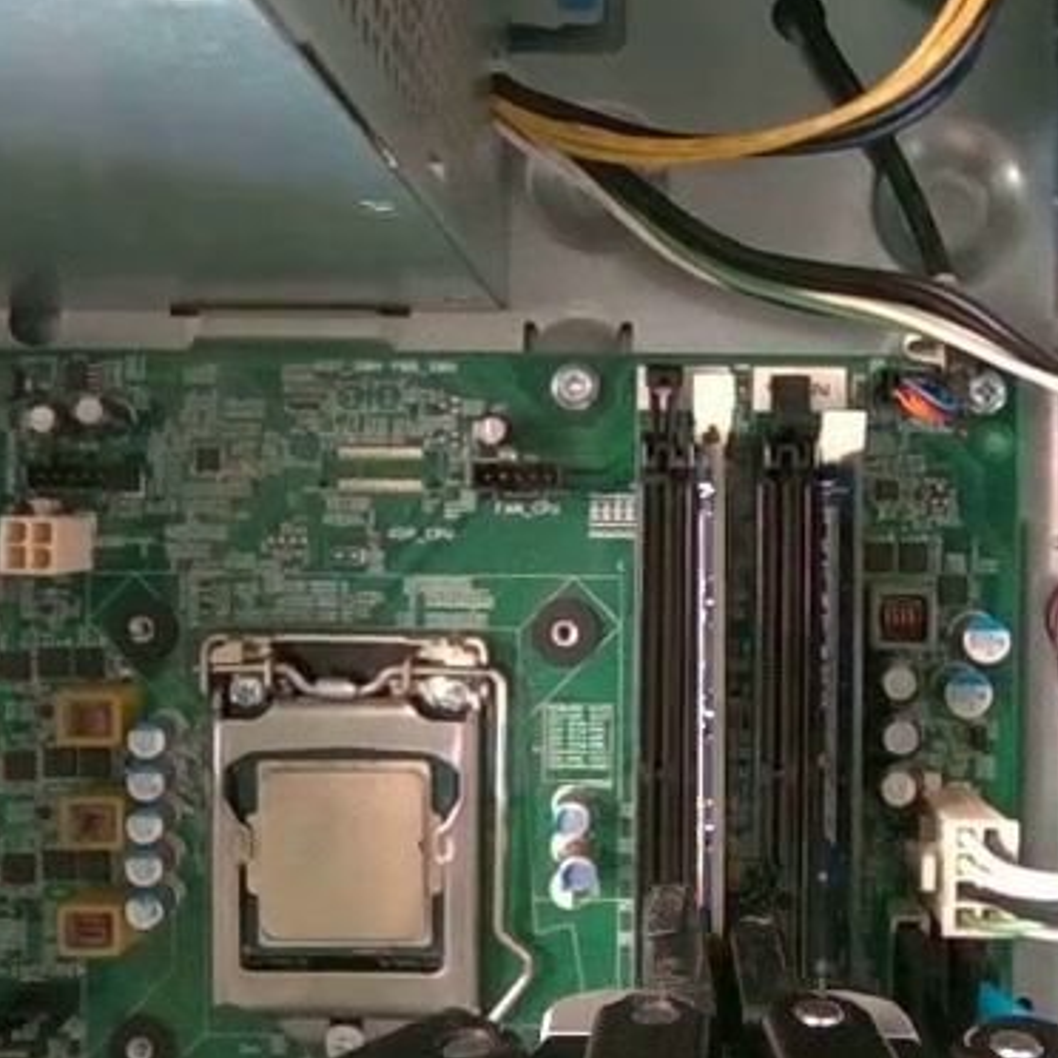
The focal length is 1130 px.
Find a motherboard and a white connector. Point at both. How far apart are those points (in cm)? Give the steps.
Motherboard: pixel (228, 712), depth ≈ 19.8 cm
White connector: pixel (962, 826), depth ≈ 17.8 cm
Difference in the image plane ≈ 12.4 cm
Depth difference = 19.8 - 17.8 = 2.0 cm
Distance = sqrt(difference in the image plane^2 + depth difference^2) = sqrt(12.4^2 + 2.0^2) = 12.6 cm
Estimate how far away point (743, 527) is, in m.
0.187
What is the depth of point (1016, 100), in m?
0.213
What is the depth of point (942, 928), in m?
0.179
